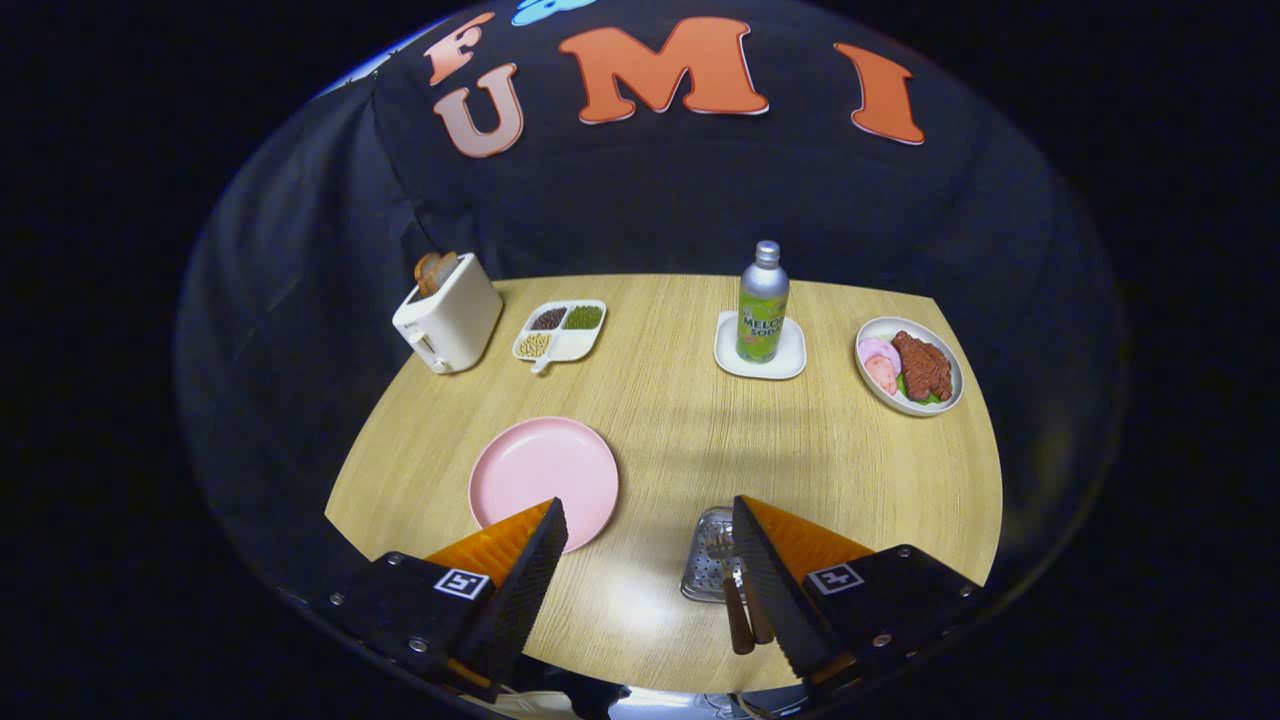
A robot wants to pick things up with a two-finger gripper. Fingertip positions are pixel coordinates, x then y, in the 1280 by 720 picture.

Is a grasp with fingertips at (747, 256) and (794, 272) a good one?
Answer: Yes

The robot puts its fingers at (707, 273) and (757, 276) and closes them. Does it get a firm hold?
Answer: No

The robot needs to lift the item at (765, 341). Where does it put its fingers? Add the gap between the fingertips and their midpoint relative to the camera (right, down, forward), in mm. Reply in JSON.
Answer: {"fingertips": [[743, 268], [791, 272]], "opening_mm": 56, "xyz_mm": [134, -132, 334]}

